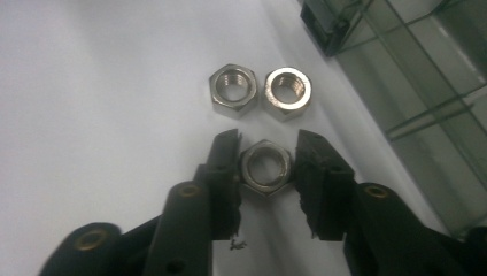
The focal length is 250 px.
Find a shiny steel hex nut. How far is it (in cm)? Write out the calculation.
Position in the image: (233, 75)
Opposite edges: (233, 64), (233, 117)
Apparent size = 117 - 64 = 53 px
Real size ~ 2.3 cm
Depth = focal length * real size / apparent size = 250 * 2.3 / 53 = 10.8 cm
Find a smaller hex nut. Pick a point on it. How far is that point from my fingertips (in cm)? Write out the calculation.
Where the fingertips would meet: pixel (262, 152), depth ~ 11.2 cm
Smaller hex nut: pixel (264, 148), depth ~ 9.2 cm
Forward = object depth - fingertip depth = 9.2 - 11.2 = -2.0 cm
Right of the fingertips ~ -0.1 cm
Down from the fingertips ~ -0.2 cm
Straight-line distance = sqrt(forward**2 + right**2 + down**2) = sqrt((-2.0)**2 + (-0.1)**2 + (-0.2)**2) = 2.0 cm
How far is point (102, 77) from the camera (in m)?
0.119
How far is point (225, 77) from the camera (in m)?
0.111
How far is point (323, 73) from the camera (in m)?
0.123
